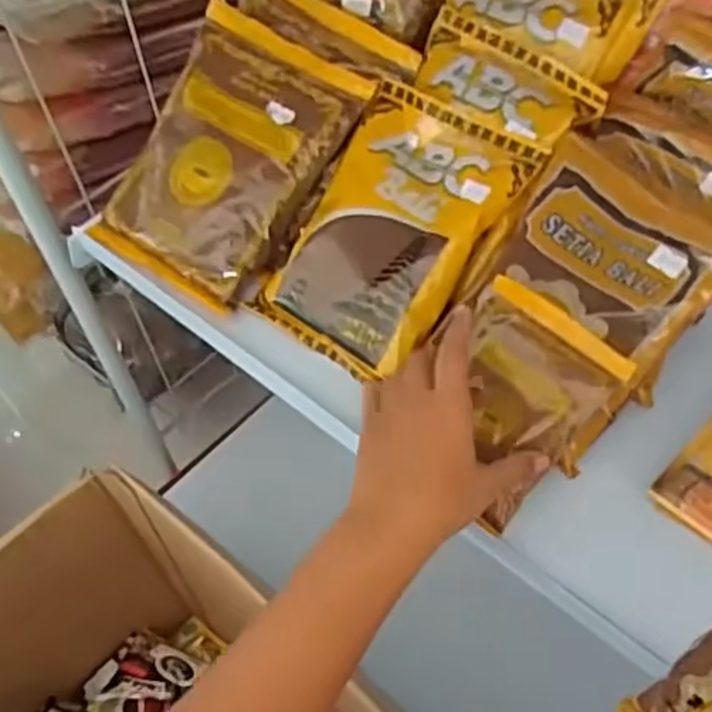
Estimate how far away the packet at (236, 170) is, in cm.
55.4
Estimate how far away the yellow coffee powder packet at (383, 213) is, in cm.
52.4
